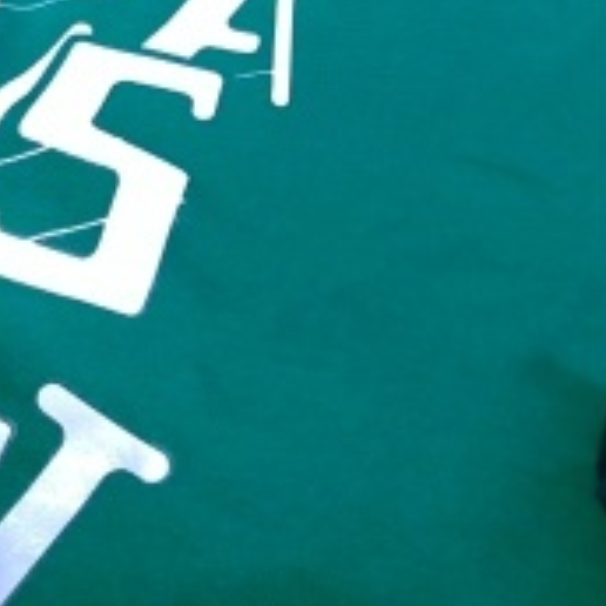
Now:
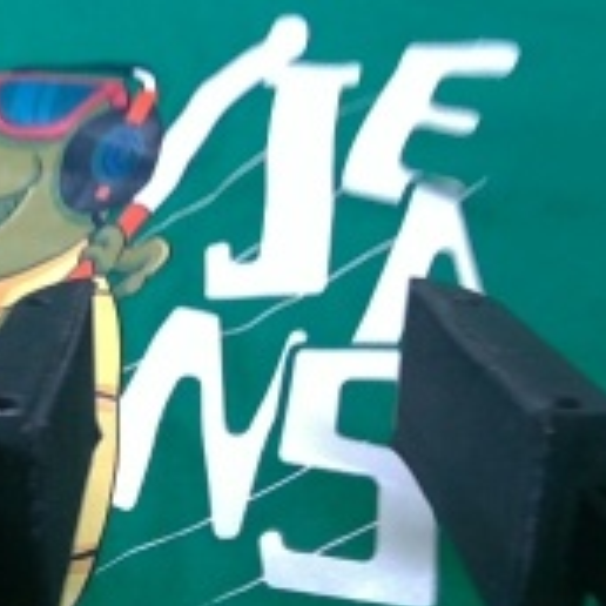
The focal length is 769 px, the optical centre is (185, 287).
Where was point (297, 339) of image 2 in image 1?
[81, 31]
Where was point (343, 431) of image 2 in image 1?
[100, 123]
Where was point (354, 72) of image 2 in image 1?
out of view
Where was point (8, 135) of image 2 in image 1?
out of view
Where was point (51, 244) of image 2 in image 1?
out of view
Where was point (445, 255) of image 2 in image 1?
out of view
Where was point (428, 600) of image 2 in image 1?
[136, 307]
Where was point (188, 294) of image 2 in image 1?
out of view
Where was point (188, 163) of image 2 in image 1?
out of view
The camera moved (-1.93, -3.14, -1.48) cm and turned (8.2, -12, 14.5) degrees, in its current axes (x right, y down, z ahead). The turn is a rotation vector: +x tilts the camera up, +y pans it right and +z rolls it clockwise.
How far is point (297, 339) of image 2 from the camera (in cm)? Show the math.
In image 1: (81, 31)
Lens distortion: small
With the camera's turn undone = (81, 31) rotated by (-8.2, 12, -14.5) degrees = (198, 163)
Shift in y = 163 - 339 = -176 px
Pixels from centre = 163 - 287 = -124 px
Depth = (focal length * move down - pixels from centre * move ahead) / shift = (769 * (-3.14) - (-124) * (-1.48)) / (-176) = (-2414.66 - 183.52) / (-176) = -2598.18 / (-176) = 14.8 cm
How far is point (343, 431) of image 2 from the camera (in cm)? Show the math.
In image 1: (100, 123)
Lens distortion: small
With the camera's turn undone = (100, 123) rotated by (-8.2, 12, -14.5) degrees = (237, 241)
Shift in y = 241 - 431 = -190 px
Pixels from centre = 241 - 287 = -46 px
Depth = (focal length * move down - pixels from centre * move ahead) / shift = (769 * (-3.14) - (-46) * (-1.48)) / (-190) = (-2414.66 - 68.08) / (-190) = -2482.74 / (-190) = 13.1 cm
